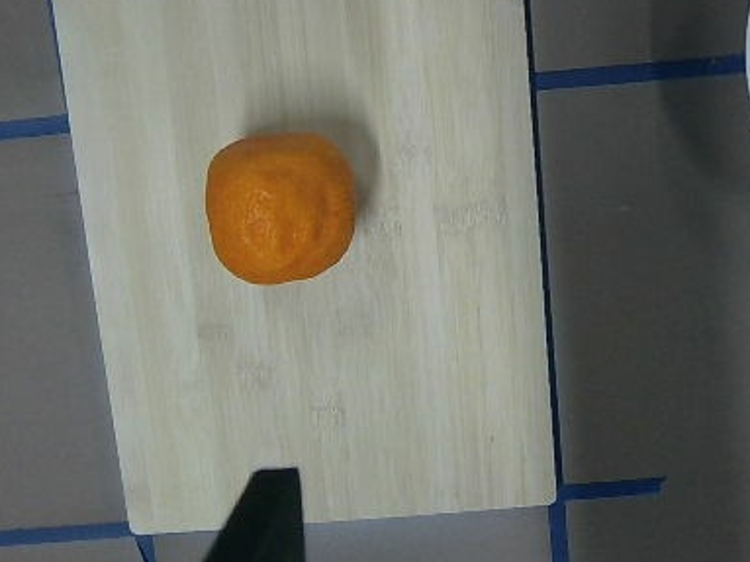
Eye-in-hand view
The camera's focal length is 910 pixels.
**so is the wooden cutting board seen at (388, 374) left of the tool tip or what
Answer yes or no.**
Yes

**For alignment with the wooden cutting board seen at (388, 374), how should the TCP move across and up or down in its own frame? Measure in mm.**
77 mm to the left, 97 mm down

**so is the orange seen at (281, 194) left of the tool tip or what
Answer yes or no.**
Yes

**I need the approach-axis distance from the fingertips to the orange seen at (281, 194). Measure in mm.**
260 mm

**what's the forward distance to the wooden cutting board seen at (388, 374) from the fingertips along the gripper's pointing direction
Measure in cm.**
33.3 cm

